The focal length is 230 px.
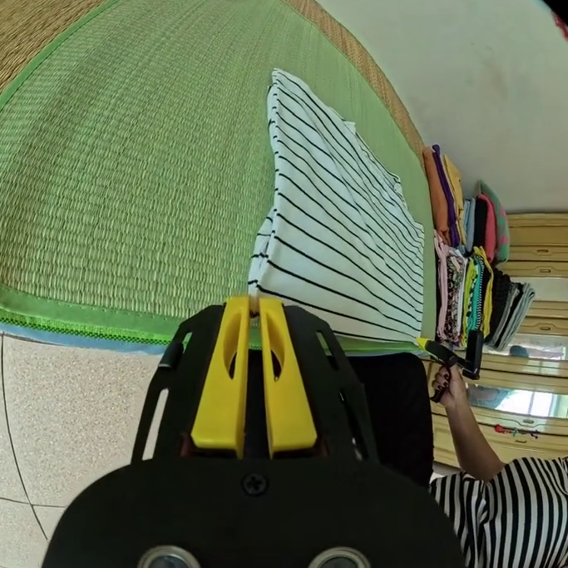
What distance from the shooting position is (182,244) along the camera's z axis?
287 mm

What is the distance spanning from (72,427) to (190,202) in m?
1.268

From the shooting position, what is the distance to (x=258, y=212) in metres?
0.381

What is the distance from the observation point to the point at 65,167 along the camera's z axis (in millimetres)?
180

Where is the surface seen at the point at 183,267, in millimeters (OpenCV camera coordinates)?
(-128, -23, 285)

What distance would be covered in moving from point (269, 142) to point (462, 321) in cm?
145.2

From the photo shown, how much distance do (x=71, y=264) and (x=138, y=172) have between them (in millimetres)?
143

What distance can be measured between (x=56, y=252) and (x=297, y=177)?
37.6 centimetres

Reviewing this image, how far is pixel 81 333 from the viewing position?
19.7 cm

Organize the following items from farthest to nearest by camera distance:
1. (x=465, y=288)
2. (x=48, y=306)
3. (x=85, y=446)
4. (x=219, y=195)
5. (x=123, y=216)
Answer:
(x=465, y=288) → (x=85, y=446) → (x=219, y=195) → (x=123, y=216) → (x=48, y=306)

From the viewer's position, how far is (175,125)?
285mm

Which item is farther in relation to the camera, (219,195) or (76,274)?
(219,195)

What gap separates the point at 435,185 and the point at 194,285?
1.679m

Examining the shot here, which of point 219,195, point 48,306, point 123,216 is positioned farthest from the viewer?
point 219,195

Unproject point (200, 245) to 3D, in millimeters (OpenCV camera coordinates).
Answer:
(-112, -53, 305)

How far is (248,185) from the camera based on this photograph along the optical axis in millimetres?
372

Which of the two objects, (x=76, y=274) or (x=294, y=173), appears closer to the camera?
(x=76, y=274)

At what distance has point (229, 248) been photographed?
33.8 cm

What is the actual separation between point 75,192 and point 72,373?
1.053 metres

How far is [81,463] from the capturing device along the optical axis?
2.241 ft

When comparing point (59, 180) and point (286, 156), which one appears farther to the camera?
point (286, 156)

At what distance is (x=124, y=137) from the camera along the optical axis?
0.759ft

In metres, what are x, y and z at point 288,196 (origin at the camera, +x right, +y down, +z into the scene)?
(0.009, -0.140, 0.368)
